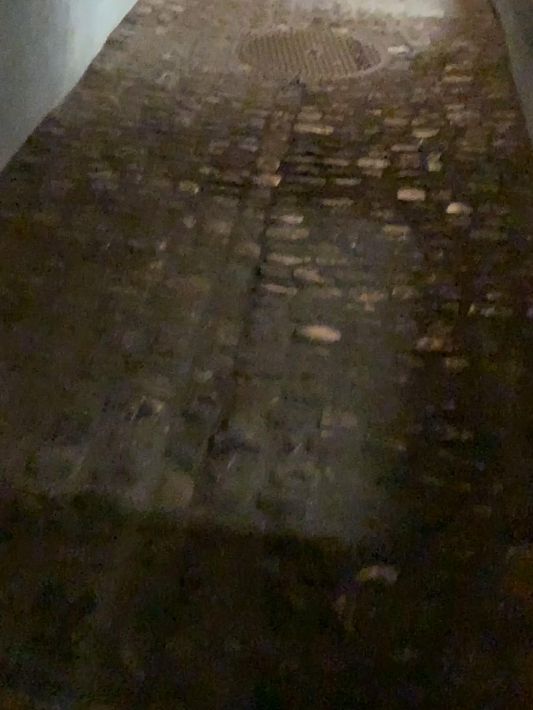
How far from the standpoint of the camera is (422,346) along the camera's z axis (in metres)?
2.05

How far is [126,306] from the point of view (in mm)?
2126

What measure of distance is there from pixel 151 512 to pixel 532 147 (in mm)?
2031

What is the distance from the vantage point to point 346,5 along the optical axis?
4.86m

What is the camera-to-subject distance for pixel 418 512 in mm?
1631

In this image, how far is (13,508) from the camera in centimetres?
156

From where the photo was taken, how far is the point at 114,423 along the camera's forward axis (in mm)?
1775

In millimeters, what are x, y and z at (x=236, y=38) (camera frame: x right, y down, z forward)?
(-148, -1570, 4192)

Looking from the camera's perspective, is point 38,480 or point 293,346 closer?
point 38,480

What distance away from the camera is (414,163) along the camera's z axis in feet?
9.73

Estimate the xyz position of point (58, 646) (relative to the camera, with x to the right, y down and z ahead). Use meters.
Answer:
(-0.32, 0.45, 1.34)

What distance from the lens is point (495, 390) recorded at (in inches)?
74.7

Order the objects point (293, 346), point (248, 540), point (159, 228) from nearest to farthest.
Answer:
point (248, 540), point (293, 346), point (159, 228)

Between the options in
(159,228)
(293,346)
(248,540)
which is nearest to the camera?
(248,540)

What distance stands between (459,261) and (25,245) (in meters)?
1.20

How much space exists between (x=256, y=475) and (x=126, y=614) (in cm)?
40

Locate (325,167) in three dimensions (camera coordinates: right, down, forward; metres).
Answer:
(0.20, -0.64, 2.91)

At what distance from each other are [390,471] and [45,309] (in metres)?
0.93

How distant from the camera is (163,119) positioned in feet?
10.4

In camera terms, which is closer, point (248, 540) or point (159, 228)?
point (248, 540)

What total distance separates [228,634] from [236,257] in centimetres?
122

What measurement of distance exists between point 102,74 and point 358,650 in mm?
2838

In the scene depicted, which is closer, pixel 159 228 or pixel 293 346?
pixel 293 346
